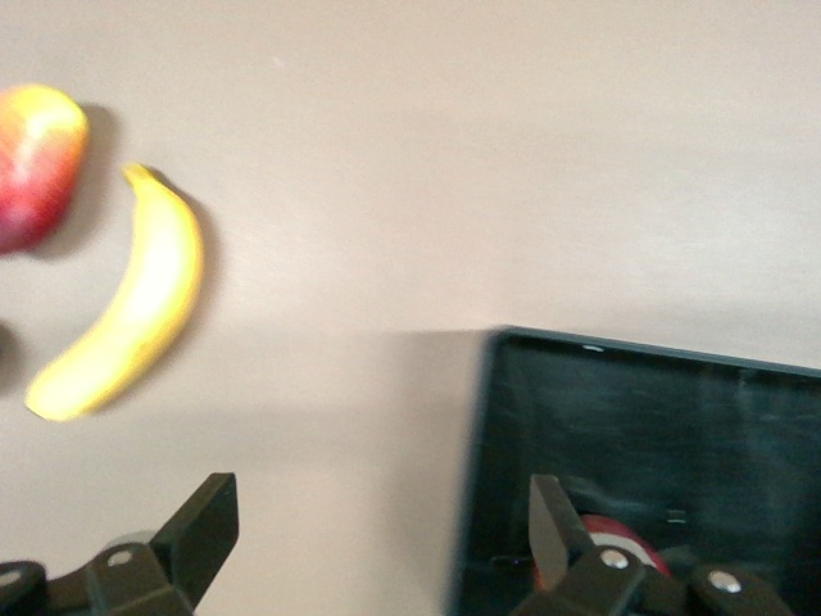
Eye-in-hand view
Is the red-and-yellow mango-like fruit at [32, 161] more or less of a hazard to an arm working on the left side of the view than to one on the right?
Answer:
more
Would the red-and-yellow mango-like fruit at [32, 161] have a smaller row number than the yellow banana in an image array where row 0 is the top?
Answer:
yes
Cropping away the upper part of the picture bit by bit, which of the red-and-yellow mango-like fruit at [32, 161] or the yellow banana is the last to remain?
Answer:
the yellow banana
